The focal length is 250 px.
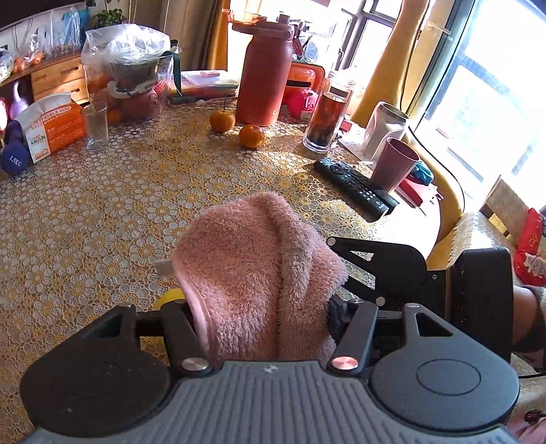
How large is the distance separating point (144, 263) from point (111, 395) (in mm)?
246

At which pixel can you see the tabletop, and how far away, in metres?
[102,205], 0.300 metres

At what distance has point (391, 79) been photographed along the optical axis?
818 millimetres

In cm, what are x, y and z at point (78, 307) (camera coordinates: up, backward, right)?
(-8.4, -20.5, -20.3)

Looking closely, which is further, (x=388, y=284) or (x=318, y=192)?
(x=318, y=192)

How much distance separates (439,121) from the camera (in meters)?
1.974

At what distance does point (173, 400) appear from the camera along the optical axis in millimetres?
46

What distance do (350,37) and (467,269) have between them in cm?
304.0

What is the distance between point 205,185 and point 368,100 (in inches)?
33.80

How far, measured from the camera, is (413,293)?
158 mm

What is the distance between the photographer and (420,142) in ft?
2.999

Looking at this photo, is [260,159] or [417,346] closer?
[417,346]

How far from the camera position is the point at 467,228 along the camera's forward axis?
2.260 ft

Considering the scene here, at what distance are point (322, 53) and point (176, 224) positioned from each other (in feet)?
8.230

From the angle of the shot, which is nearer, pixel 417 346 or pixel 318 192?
pixel 417 346

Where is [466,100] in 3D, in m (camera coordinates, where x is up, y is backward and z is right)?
(1.240, -1.700, 1.916)

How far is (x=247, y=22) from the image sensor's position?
14.73 inches

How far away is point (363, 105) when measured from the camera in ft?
3.008
